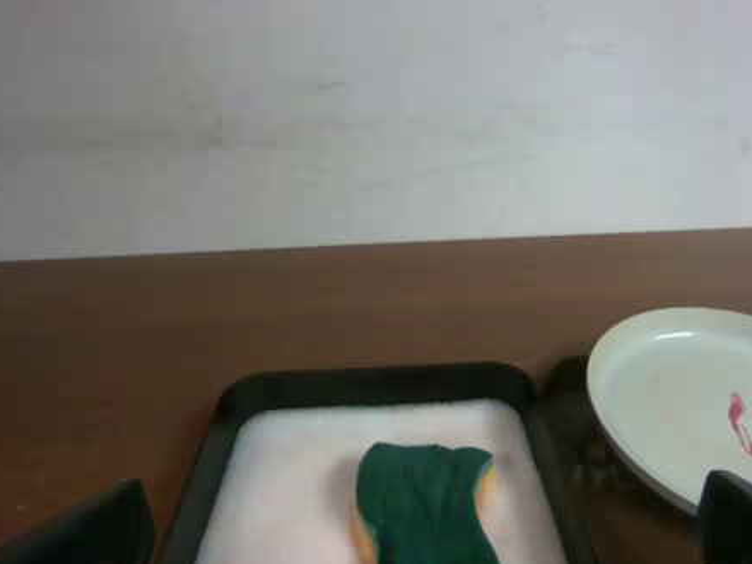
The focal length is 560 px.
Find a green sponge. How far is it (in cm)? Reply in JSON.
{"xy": [424, 484], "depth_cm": 27.8}
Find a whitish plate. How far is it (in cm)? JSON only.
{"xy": [725, 393], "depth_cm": 36.2}
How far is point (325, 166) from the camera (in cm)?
57.9
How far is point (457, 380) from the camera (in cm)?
35.9
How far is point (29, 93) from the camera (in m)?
0.517
